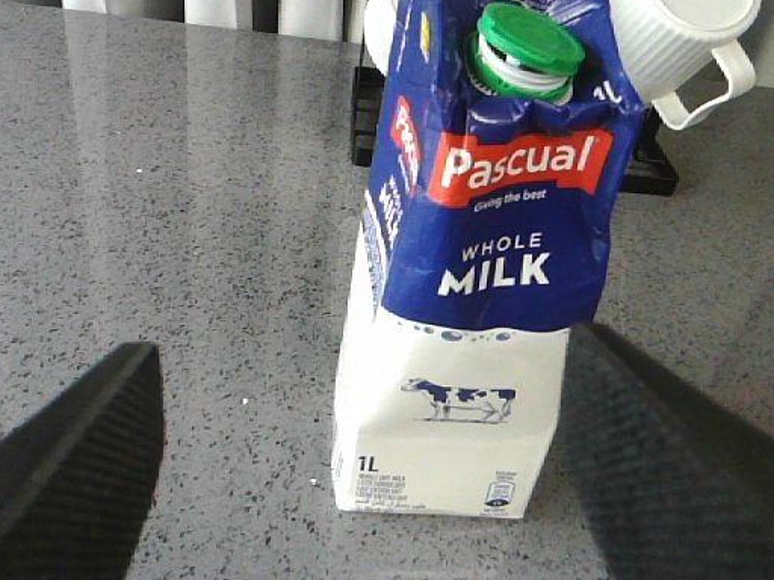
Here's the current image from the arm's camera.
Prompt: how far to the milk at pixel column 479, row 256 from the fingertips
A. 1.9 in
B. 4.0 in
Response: B

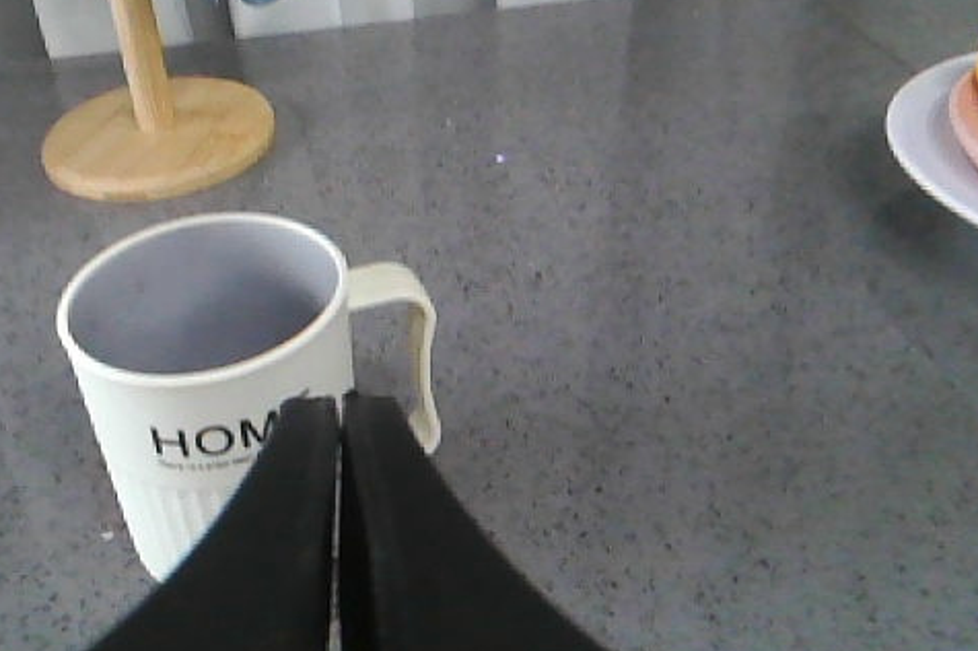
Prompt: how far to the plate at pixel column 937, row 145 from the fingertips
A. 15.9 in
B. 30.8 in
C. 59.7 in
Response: A

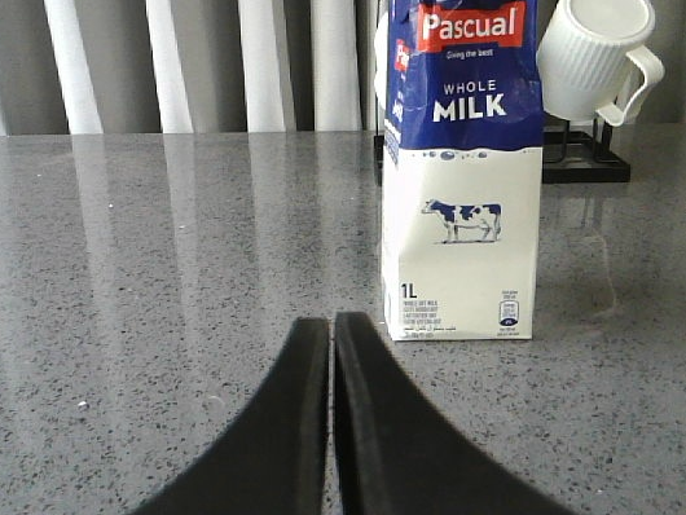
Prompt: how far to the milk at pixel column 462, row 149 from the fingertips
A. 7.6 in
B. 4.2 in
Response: A

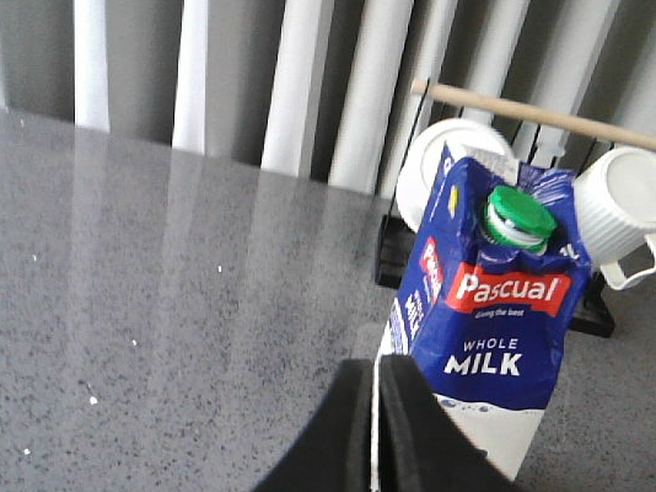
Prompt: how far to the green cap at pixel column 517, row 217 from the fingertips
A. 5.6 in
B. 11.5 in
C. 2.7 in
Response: A

